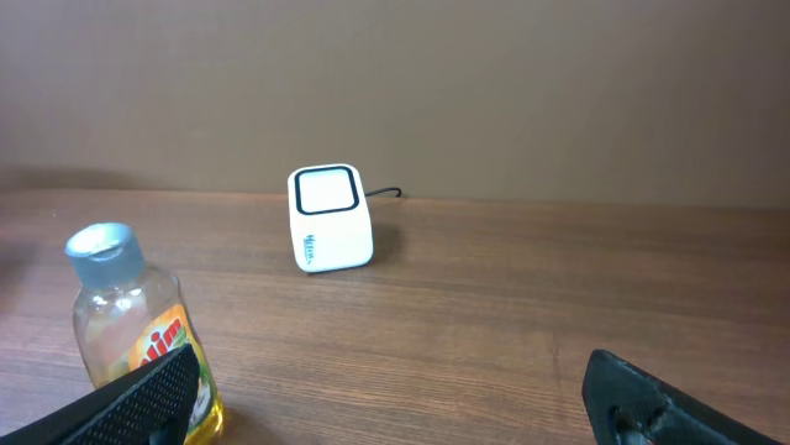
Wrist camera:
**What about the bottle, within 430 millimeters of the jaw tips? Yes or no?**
Yes

